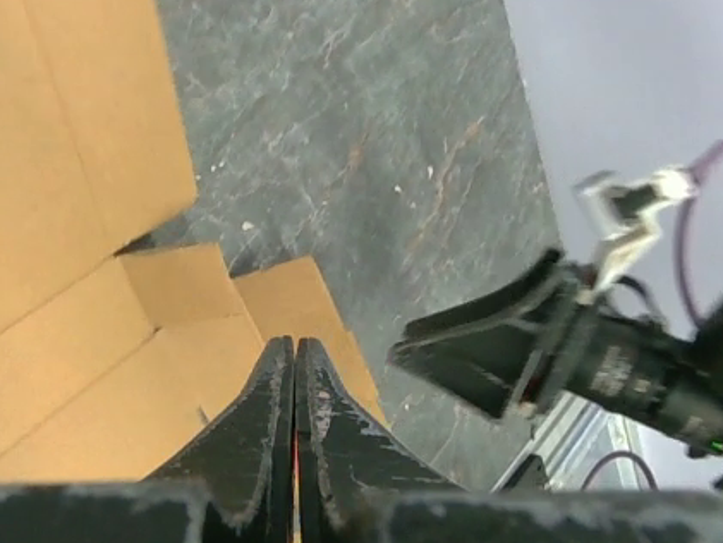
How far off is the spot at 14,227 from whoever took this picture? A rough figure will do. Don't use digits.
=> thirteen inches
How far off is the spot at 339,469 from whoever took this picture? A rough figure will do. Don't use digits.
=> three inches
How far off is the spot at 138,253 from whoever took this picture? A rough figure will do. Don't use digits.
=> sixteen inches
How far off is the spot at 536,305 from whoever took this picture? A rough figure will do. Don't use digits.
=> sixteen inches
